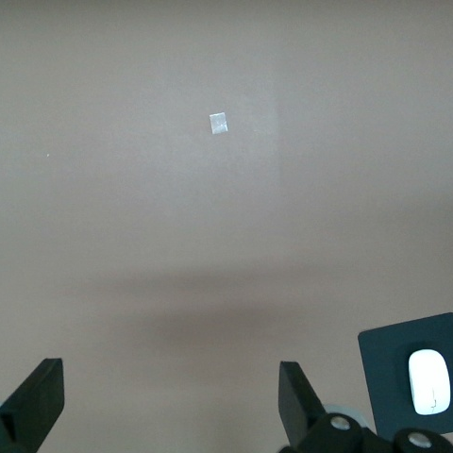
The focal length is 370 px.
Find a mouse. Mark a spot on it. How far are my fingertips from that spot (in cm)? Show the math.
Where the fingertips would meet: pixel (172, 369), depth ≈ 16.4 cm
Mouse: pixel (428, 382), depth ≈ 58.2 cm
Forward = object depth − fingertip depth = 58.2 − 16.4 = 41.8 cm
Right of the fingertips ≈ 38.5 cm
Down from the fingertips ≈ 18.2 cm
Total distance = √(forward² + right² + down²) = √(41.8² + 38.5² + 18.2²) = 59.7 cm
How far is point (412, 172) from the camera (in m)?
0.57
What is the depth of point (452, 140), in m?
0.56
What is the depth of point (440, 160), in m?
0.56
